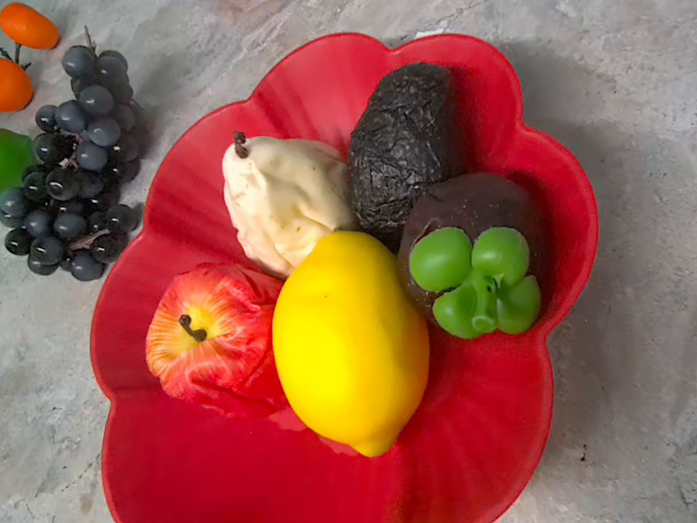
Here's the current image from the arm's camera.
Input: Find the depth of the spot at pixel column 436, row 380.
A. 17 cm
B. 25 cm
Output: B
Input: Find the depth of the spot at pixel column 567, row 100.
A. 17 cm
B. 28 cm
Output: B
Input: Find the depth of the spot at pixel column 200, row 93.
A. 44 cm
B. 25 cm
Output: A
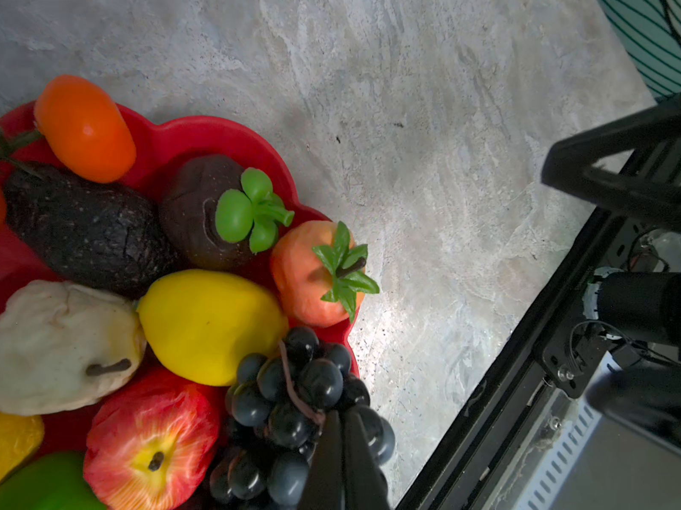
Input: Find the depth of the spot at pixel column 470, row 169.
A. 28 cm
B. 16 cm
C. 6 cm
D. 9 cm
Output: A
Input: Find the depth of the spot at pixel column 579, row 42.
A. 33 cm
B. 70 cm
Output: A
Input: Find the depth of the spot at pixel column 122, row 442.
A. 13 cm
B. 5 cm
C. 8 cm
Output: A
